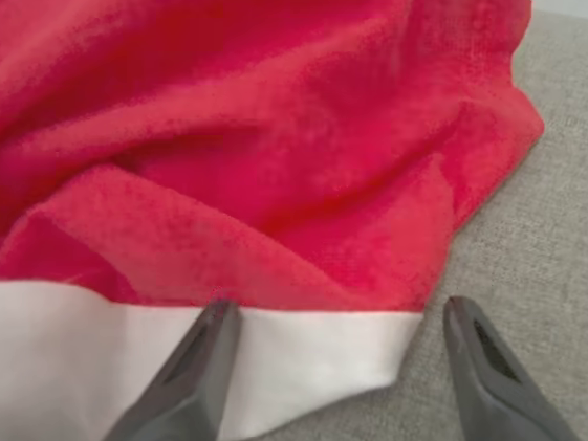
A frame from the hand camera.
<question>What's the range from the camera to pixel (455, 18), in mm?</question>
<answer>130</answer>
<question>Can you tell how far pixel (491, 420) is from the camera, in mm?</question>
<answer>75</answer>
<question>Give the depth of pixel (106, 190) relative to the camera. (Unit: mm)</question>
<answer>103</answer>
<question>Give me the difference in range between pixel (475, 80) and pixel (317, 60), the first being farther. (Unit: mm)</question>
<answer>29</answer>
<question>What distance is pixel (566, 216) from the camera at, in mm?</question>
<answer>129</answer>
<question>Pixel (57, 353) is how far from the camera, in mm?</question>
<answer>88</answer>
